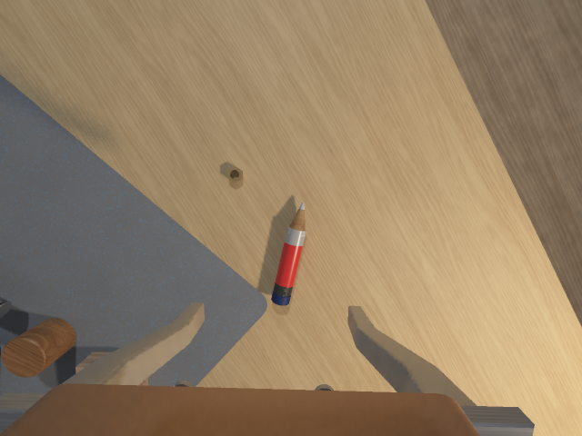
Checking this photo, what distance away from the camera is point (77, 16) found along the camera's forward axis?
0.787ft

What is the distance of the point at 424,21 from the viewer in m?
0.25

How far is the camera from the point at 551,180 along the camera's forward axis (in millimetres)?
1023

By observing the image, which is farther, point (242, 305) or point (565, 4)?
point (565, 4)

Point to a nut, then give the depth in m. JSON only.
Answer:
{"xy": [230, 176], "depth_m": 0.255}

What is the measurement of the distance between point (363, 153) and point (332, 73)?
0.08 meters

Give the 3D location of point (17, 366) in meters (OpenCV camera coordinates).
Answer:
(-0.238, 0.130, 0.243)

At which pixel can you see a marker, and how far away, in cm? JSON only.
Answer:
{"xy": [289, 259], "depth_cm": 25.5}

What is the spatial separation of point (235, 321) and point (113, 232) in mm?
146

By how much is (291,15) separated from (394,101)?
0.12 meters

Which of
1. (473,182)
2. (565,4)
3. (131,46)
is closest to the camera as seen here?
(131,46)

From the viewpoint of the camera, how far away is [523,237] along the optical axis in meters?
0.28

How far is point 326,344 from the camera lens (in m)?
0.29

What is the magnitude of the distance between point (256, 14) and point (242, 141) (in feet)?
0.36

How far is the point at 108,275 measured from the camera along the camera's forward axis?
272 millimetres

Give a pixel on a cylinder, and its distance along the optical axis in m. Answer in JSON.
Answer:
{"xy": [38, 347], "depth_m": 0.241}

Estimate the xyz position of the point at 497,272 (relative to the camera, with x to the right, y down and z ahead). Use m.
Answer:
(0.208, 0.055, 0.280)

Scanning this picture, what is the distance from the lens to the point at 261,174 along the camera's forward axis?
0.858 ft

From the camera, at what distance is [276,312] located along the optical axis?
281 mm

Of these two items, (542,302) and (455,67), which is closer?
(455,67)
